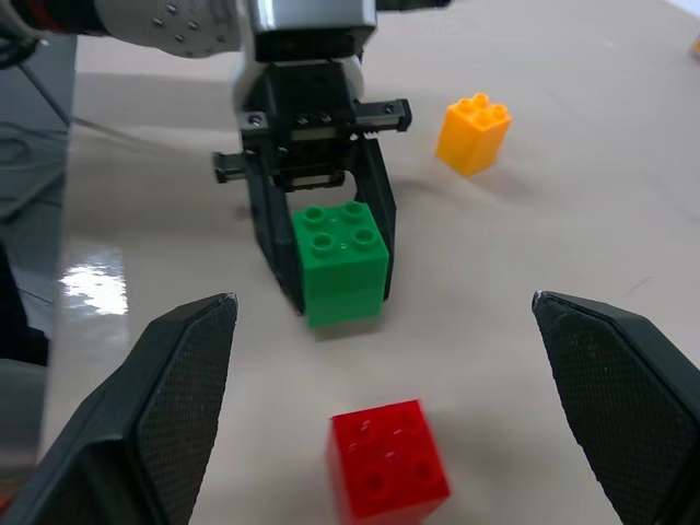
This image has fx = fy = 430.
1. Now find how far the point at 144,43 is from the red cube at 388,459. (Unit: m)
0.230 meters
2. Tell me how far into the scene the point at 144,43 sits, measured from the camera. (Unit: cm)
22.3 centimeters
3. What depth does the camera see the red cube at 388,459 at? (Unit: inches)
5.3 inches
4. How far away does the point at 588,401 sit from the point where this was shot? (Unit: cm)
8.0 centimeters
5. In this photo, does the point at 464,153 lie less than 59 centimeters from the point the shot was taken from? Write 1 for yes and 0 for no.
1
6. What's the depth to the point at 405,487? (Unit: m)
0.131 meters
